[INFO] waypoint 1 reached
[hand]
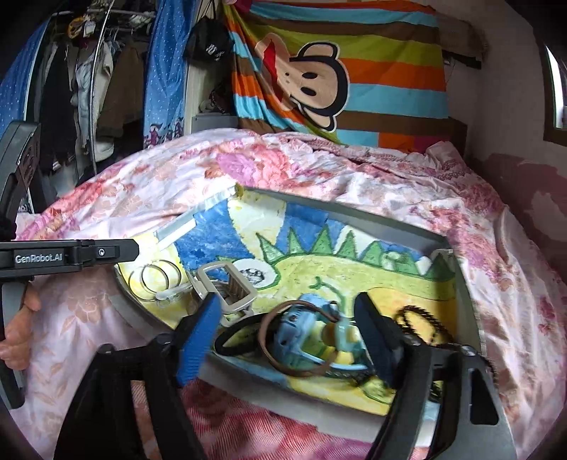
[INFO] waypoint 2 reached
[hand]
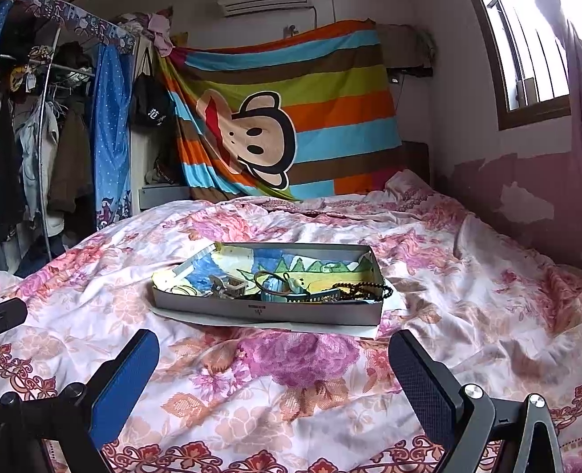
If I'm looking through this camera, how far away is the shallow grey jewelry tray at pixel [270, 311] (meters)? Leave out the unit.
0.353
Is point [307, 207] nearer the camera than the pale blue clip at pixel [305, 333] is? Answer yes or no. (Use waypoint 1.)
No
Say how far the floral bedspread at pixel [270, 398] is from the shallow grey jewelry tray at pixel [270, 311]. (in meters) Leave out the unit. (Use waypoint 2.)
0.138
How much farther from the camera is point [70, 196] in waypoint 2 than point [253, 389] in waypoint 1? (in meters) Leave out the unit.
0.815
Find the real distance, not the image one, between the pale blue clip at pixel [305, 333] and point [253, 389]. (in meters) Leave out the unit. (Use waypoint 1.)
0.059
